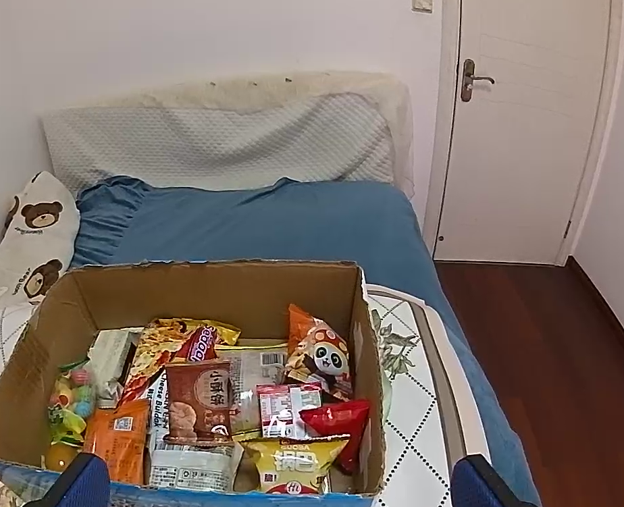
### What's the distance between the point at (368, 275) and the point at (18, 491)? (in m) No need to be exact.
About 0.94 meters apart.

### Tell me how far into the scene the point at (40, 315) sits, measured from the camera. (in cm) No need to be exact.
Close to 35 centimeters.

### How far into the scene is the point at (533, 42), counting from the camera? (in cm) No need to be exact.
I'd say 127 centimeters.

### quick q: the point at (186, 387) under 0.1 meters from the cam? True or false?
false

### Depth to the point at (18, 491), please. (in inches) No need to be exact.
10 inches.

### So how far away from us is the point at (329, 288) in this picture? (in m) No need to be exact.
Roughly 0.40 meters.

